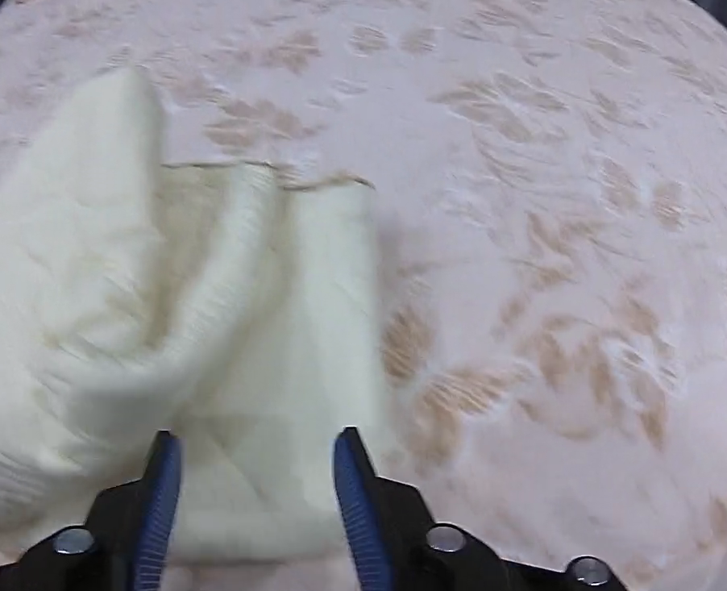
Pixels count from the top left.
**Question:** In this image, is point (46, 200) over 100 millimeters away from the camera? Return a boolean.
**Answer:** True

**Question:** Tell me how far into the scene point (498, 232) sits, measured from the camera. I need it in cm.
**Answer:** 38.4 centimeters.

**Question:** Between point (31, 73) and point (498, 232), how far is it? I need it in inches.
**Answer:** 32.7 inches.

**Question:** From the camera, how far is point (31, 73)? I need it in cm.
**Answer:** 69.1 centimeters.

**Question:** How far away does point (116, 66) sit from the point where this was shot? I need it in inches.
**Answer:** 25.1 inches.

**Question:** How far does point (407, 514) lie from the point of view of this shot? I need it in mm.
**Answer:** 90 millimeters.

